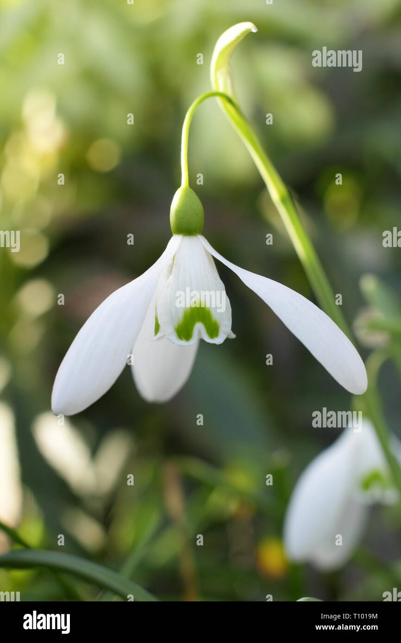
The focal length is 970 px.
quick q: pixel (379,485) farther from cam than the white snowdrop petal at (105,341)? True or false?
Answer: true
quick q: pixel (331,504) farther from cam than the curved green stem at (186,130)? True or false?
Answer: true
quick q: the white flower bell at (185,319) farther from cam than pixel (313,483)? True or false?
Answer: false
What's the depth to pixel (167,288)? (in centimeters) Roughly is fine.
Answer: ~12 centimeters
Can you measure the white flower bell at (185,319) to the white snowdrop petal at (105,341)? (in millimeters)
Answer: ~12 millimeters
